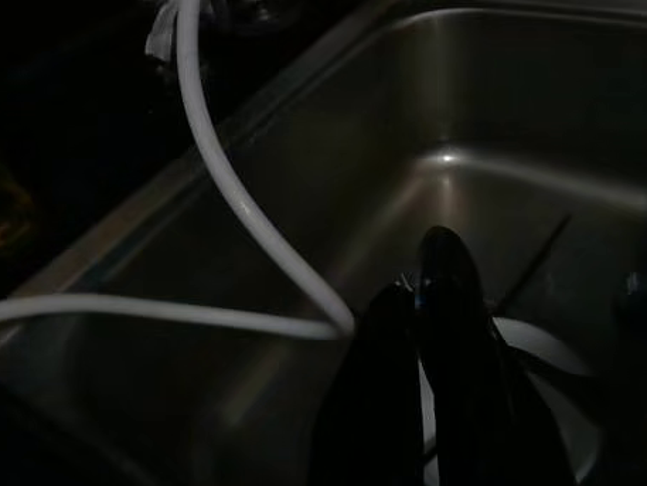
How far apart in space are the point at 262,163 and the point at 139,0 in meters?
0.158

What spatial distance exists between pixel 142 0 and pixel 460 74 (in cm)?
30.8

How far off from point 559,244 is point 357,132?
22.8cm

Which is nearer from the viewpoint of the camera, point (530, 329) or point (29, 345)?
point (29, 345)

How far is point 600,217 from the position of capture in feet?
1.838

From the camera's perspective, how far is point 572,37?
0.503m

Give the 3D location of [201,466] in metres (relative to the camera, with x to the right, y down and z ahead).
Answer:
(-0.088, 0.162, 0.432)

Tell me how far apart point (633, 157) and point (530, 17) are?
17.2cm

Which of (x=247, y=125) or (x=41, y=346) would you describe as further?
(x=247, y=125)

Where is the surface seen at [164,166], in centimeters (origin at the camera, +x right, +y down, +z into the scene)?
(-11.2, -5.5, 41.8)

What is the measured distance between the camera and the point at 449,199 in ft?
2.036

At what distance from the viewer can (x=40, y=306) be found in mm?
342

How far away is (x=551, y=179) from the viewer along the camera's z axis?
594 mm

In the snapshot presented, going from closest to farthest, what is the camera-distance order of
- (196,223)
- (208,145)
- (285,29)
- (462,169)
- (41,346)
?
1. (208,145)
2. (41,346)
3. (196,223)
4. (285,29)
5. (462,169)

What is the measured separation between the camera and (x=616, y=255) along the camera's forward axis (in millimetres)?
526

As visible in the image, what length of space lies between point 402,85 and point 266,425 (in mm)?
347

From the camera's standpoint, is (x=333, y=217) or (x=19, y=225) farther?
(x=333, y=217)

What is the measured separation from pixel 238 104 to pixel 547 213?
0.332m

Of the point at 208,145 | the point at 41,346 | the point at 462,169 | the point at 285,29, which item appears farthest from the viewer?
the point at 462,169

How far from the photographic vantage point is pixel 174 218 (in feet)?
1.335

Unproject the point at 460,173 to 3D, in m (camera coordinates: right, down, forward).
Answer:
(0.155, -0.078, 0.634)

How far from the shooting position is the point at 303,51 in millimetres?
510

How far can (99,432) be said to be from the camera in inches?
11.84
